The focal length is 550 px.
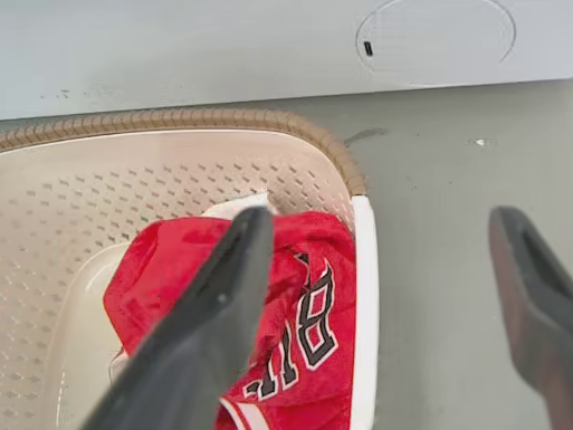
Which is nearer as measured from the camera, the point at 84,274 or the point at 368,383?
the point at 368,383

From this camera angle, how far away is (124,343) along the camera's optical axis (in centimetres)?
40.9

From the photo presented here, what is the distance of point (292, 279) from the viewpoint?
366mm

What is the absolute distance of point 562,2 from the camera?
34.9 cm

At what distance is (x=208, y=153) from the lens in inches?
15.26

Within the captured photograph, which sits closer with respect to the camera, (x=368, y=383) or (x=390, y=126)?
(x=368, y=383)

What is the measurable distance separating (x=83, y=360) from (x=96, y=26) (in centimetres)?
26.5

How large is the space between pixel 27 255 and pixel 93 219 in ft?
0.180

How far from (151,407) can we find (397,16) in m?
0.359

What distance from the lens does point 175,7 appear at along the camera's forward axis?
398 mm

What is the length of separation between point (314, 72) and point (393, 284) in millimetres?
185

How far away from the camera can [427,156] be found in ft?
1.505

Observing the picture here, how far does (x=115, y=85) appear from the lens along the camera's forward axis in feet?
1.649

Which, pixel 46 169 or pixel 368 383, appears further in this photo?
pixel 46 169

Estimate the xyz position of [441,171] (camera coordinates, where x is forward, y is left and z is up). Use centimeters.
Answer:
(45.1, -13.0, 3.7)

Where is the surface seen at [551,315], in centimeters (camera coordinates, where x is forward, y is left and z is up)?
(8.2, -4.1, -1.6)

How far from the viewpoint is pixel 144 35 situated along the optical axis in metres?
0.431

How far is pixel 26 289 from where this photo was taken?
18.59 inches

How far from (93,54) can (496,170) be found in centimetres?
33.9

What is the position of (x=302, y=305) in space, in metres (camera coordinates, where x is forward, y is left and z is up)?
(0.367, -0.011, -0.059)

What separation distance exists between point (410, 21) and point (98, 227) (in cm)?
30.1
